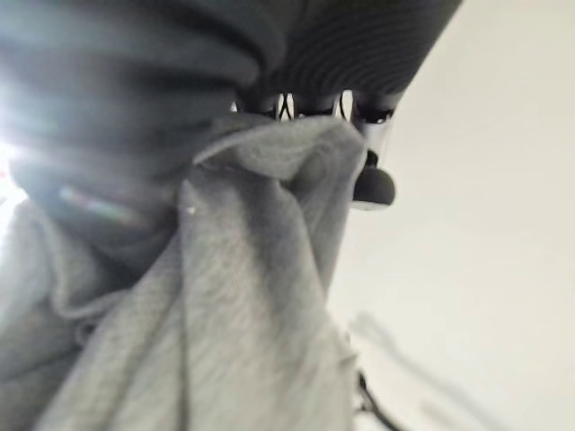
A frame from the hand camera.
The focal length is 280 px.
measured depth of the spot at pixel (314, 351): 62 mm.
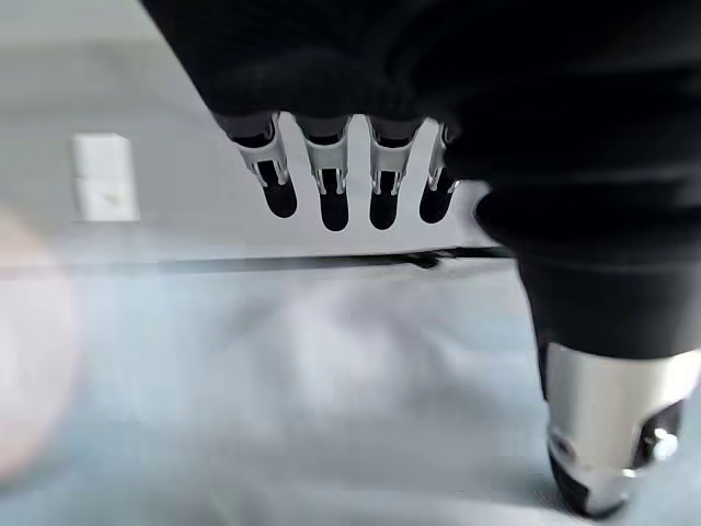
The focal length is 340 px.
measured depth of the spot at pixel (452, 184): 202 mm.
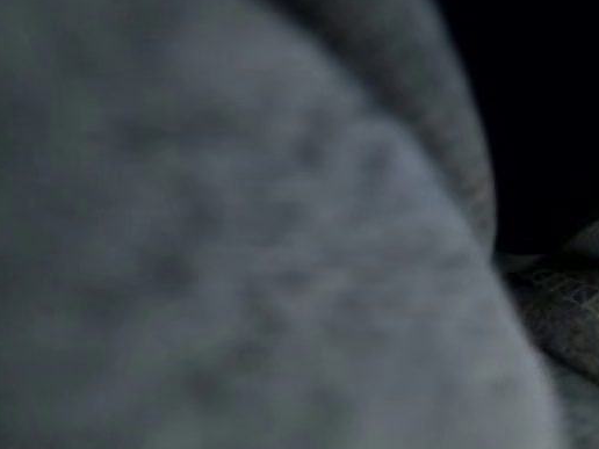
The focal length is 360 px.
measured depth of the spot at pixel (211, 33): 64 mm.
